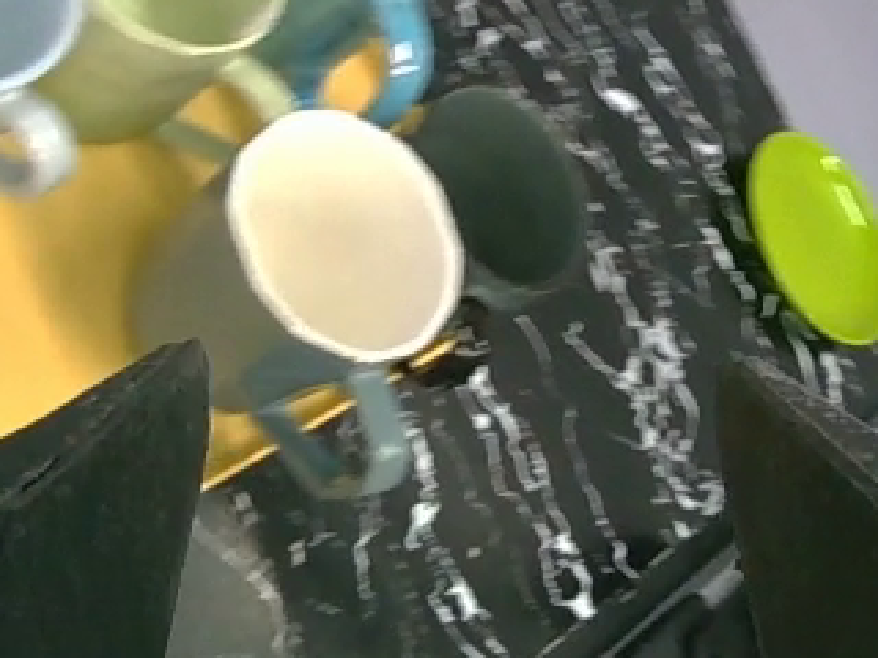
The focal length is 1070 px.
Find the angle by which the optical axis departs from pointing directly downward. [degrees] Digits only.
41
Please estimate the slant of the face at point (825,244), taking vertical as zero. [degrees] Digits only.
83
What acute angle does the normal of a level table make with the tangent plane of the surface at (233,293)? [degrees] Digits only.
5
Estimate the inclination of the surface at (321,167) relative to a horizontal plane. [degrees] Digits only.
10
